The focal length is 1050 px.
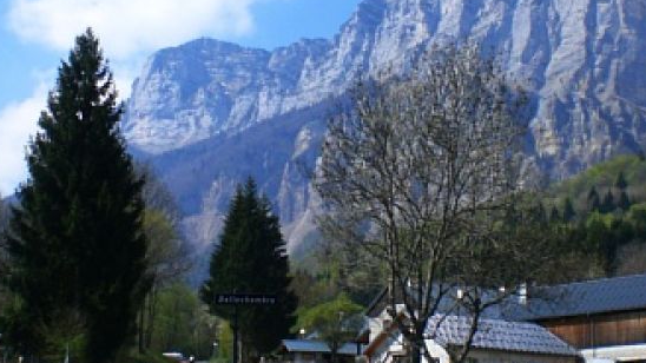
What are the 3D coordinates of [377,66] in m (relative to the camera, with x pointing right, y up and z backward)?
(2.00, 4.20, -38.34)

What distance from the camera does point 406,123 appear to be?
119 ft

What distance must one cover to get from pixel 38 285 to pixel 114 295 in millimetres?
3524

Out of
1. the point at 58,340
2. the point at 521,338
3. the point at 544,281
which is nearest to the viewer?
the point at 544,281

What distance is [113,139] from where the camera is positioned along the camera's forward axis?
170 ft

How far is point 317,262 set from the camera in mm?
38428

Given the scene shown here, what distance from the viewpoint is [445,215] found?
35646 mm

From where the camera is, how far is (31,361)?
4827 centimetres

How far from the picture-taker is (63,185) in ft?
166

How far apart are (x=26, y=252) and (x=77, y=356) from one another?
569cm

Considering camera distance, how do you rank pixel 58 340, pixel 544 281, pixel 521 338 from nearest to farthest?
pixel 544 281
pixel 58 340
pixel 521 338

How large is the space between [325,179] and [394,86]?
161 inches

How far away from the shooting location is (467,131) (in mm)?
35717

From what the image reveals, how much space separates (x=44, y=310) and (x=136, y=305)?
5.52 meters

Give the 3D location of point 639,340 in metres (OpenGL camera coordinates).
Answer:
(19.77, -9.90, -65.60)

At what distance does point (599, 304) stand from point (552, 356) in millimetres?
5865

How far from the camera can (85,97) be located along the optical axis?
171 ft

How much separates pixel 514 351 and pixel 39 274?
2851 centimetres

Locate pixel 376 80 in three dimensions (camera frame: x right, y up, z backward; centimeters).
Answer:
(193, 363, -3781)

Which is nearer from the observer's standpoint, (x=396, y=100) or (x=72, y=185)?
(x=396, y=100)

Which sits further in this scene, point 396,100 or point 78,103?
point 78,103

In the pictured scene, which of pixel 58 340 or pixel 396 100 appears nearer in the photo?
pixel 396 100

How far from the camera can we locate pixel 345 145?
1440 inches
